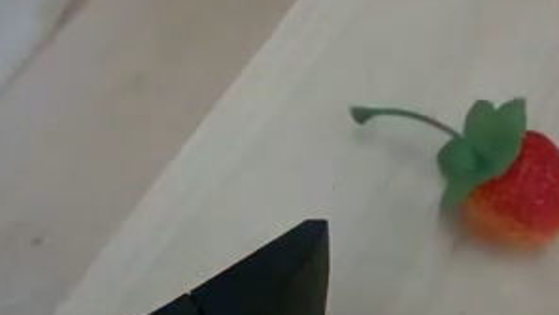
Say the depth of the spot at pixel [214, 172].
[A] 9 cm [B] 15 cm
[B]
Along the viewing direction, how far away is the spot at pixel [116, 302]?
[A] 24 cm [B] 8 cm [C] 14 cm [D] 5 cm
[C]
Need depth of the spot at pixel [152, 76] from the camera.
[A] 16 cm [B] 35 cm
[A]
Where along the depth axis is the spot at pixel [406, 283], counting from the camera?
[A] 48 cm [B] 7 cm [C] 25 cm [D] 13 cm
[D]
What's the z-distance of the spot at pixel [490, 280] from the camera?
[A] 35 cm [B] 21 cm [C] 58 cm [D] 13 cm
[D]
